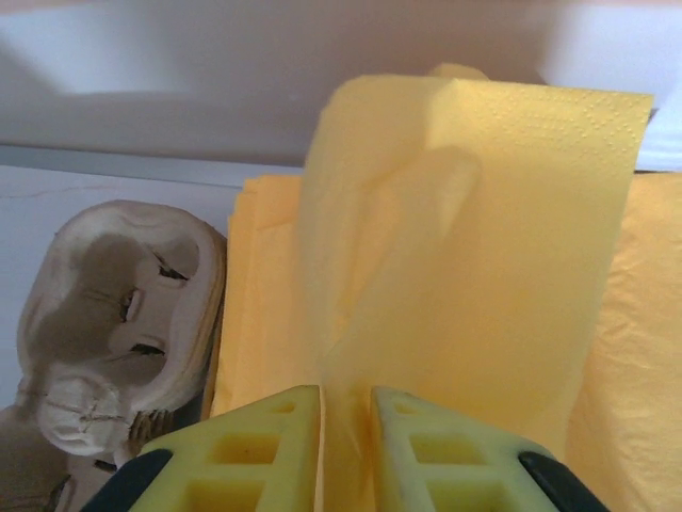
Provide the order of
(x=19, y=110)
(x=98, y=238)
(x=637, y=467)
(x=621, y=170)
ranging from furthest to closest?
(x=19, y=110), (x=98, y=238), (x=637, y=467), (x=621, y=170)

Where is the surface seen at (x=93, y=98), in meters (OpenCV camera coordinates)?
(-0.169, -0.108, 0.285)

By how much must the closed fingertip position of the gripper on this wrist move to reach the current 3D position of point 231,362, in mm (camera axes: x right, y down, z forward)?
(-50, 15, 97)

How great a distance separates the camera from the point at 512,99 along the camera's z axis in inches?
5.06

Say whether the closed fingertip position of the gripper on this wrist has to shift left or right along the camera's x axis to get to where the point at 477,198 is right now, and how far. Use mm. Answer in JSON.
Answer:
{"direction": "right", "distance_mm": 42}

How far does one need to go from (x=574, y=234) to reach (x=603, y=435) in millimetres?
85

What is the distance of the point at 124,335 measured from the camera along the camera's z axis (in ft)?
0.804

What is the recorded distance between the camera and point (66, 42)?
23.4 centimetres

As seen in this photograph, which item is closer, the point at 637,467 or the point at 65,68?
the point at 637,467

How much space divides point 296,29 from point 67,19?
126mm

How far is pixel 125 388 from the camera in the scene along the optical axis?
0.199 meters

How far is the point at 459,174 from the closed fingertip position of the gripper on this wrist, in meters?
0.078

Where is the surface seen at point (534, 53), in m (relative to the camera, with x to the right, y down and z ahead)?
(0.084, -0.087, 0.178)

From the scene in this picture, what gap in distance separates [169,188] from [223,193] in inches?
1.77

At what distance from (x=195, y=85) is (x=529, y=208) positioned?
20.5cm

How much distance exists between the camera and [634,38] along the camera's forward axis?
0.530ft

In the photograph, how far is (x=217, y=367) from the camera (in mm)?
194

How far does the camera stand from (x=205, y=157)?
33.4cm

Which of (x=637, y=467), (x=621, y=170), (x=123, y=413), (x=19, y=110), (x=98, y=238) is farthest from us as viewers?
(x=19, y=110)

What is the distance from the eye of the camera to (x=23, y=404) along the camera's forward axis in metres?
0.205

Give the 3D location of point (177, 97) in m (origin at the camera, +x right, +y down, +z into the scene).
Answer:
(-0.102, -0.100, 0.264)

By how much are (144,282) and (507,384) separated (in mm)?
210

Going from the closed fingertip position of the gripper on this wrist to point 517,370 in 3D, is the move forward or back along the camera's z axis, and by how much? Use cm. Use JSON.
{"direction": "forward", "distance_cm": 3.8}

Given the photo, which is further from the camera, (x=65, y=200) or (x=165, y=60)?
(x=65, y=200)

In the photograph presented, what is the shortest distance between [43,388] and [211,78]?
187 millimetres

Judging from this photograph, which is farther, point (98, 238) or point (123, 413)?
point (98, 238)

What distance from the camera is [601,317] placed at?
17.1cm
